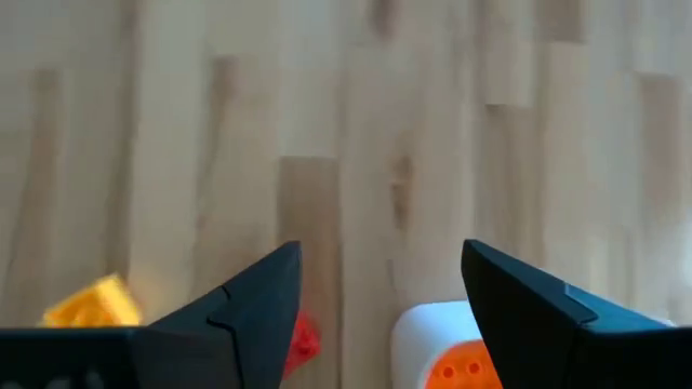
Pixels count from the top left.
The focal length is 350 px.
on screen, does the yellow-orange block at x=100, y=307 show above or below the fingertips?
below
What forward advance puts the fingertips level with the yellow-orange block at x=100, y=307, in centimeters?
5.9 cm
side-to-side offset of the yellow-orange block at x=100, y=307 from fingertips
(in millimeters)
left: 148 mm
